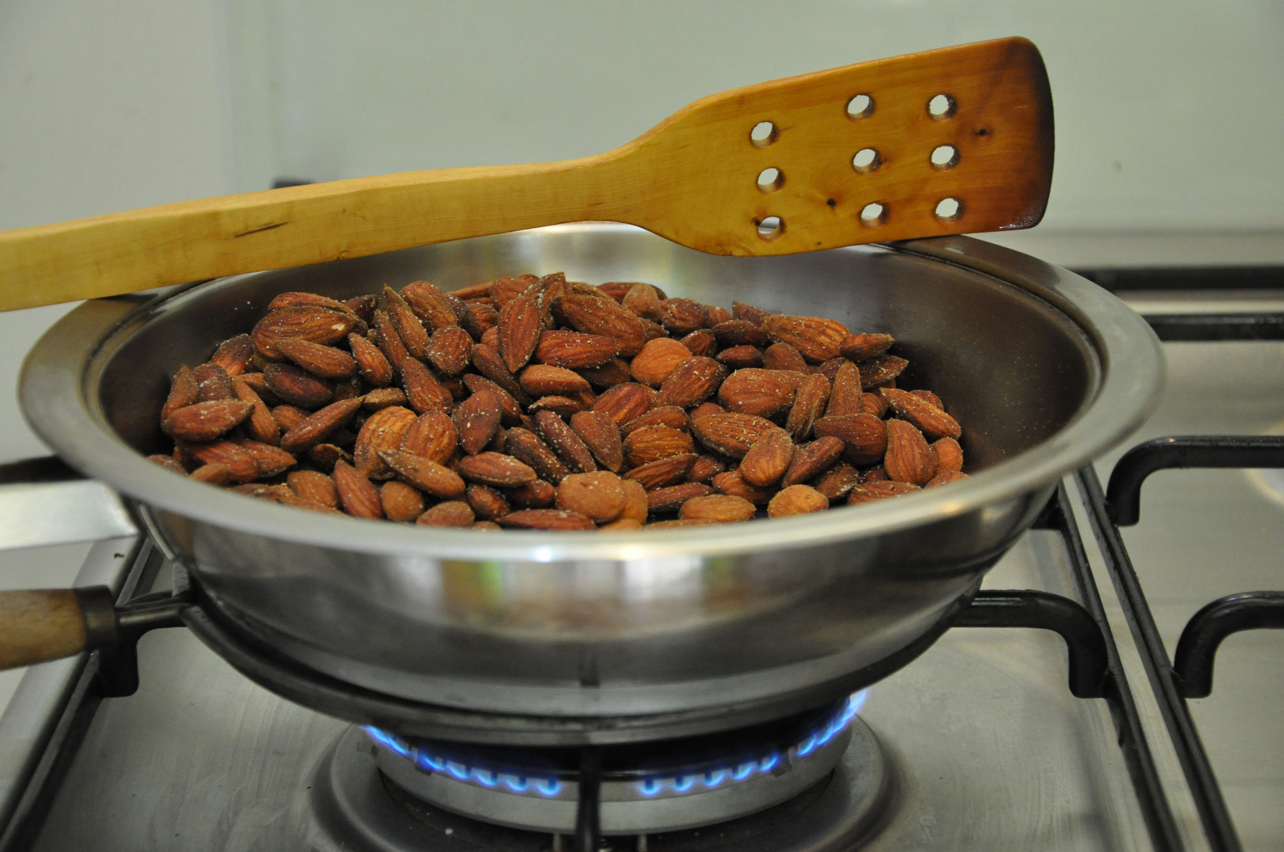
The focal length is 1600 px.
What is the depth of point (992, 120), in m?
0.420
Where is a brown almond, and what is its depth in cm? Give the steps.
Location: (301, 327)
Edges: (251, 336), (356, 318)
Size in the image = √((356 − 251)² + (336 − 318)²) = 107 px
Actual size ≈ 2.8 cm
Depth = focal length × actual size ÷ size in the image = 1600 × 2.8 ÷ 107 = 41.9 cm
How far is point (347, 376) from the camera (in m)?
0.414
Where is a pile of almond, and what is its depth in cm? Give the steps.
Location: (555, 407)
Edges: (163, 407), (953, 420)
Size in the image = √((953 − 163)² + (420 − 407)²) = 790 px
Actual size ≈ 20.2 cm
Depth = focal length × actual size ÷ size in the image = 1600 × 20.2 ÷ 790 = 40.9 cm
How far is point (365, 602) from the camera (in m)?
0.301
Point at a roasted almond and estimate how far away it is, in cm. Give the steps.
Location: (205, 420)
Edges: (161, 430), (253, 408)
Size in the image = √((253 − 161)² + (430 − 408)²) = 95 px
Actual size ≈ 2.3 cm
Depth = focal length × actual size ÷ size in the image = 1600 × 2.3 ÷ 95 = 38.7 cm
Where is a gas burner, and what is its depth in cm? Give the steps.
Location: (627, 777)
Edges: (392, 780), (839, 757)
Size in the image = √((839 − 392)² + (780 − 757)²) = 448 px
Actual size ≈ 9.8 cm
Depth = focal length × actual size ÷ size in the image = 1600 × 9.8 ÷ 448 = 35.0 cm
